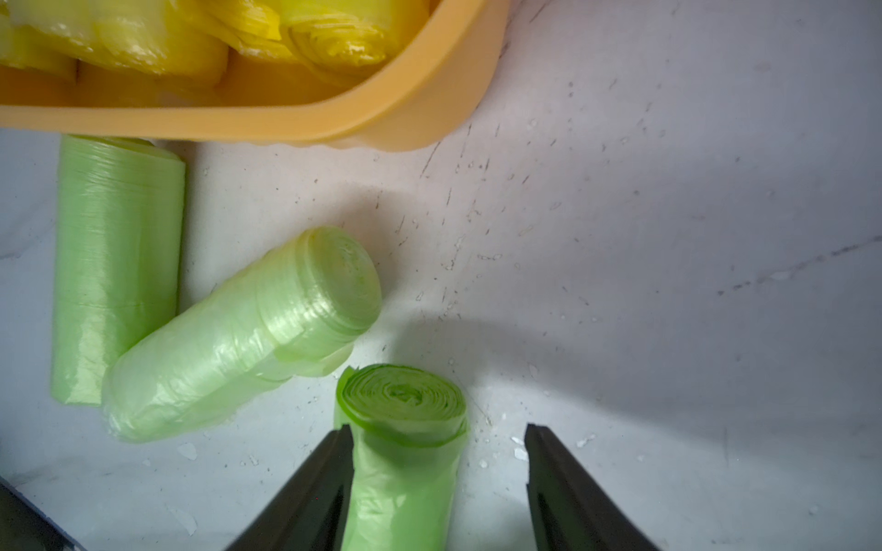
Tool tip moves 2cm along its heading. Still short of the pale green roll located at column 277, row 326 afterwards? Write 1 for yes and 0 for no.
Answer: 1
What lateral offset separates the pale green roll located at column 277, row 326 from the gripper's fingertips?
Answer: Left by 6.0cm.
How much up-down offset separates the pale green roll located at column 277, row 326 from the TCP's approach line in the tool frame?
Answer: Up by 1.9cm.
